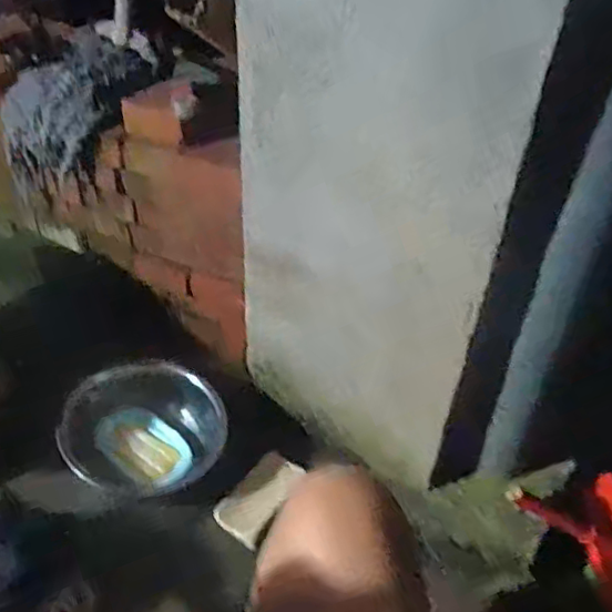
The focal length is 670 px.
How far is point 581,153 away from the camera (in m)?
0.66

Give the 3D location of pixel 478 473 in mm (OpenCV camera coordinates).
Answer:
(230, 227, 908)

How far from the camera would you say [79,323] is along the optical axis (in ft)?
3.83

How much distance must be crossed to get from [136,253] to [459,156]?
20.23 inches

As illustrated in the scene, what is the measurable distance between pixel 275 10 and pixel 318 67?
2.63 inches

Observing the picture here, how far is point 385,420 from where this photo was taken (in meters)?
0.91

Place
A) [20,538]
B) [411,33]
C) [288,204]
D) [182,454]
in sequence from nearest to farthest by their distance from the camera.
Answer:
[411,33] < [20,538] < [288,204] < [182,454]

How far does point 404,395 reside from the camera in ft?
2.86

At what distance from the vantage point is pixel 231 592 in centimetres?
78.4

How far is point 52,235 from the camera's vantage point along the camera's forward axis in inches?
40.58

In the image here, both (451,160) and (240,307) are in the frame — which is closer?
(451,160)

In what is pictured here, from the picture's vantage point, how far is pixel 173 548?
0.80 metres

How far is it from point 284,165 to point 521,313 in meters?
0.31

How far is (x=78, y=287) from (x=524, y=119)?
81.6cm

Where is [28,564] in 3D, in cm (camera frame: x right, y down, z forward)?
(-29.7, 27.7, 67.3)

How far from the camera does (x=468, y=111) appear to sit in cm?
63.3

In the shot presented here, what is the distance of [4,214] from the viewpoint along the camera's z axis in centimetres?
108.0

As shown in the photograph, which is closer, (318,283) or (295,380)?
(318,283)

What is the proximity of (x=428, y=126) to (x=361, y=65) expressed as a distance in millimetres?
86

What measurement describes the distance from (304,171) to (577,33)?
286 millimetres

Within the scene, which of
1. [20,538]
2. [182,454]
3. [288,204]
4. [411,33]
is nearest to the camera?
[411,33]

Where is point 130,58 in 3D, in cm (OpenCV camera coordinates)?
(-24.9, -34.8, 94.7)

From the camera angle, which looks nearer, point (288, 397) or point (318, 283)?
point (318, 283)
